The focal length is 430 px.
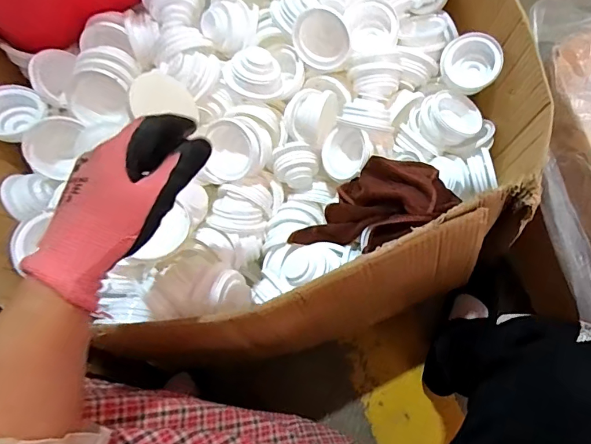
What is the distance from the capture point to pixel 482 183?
48.0 cm

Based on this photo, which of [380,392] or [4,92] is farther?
[380,392]

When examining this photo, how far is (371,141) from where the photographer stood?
525 mm

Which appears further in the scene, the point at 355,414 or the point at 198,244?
the point at 355,414

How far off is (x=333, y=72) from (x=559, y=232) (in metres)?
0.350

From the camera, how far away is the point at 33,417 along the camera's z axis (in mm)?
305

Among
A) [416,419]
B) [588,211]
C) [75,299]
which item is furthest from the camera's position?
[416,419]

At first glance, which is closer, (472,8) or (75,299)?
(75,299)

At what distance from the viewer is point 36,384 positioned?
0.302 metres

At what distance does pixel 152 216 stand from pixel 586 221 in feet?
1.487

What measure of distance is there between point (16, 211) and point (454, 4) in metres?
0.625

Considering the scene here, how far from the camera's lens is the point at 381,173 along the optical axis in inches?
19.20

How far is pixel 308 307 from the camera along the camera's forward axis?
445mm

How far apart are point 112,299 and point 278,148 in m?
0.254

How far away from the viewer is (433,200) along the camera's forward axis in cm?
45.2

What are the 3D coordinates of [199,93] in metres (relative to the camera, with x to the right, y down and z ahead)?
(-0.113, -0.159, 0.560)

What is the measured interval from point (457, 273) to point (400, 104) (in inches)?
9.37

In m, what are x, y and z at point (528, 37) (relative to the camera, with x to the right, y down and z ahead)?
(0.277, -0.220, 0.466)

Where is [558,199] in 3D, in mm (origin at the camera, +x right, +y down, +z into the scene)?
(320, -27, 475)

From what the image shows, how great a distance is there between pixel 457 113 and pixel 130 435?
499 mm

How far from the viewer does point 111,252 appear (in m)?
0.309

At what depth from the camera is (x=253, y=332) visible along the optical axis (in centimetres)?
47.9

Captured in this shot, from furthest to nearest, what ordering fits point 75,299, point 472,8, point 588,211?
point 472,8 → point 588,211 → point 75,299
